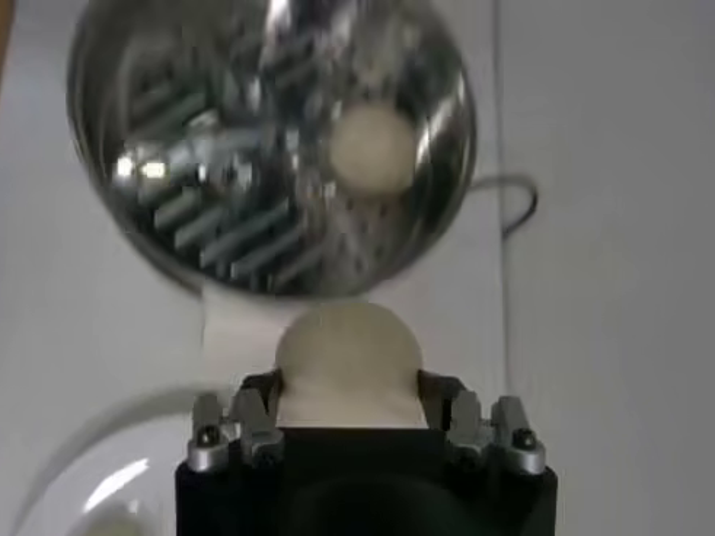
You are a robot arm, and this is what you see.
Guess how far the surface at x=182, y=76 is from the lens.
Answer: Roughly 39.4 cm from the viewpoint.
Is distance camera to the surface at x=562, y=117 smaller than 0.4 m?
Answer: No
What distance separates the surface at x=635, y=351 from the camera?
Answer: I'd say 64.5 cm.
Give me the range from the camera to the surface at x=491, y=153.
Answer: Close to 64.6 cm.
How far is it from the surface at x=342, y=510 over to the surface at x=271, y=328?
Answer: Around 26.2 cm.
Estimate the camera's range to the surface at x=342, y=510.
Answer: Roughly 12.6 cm.
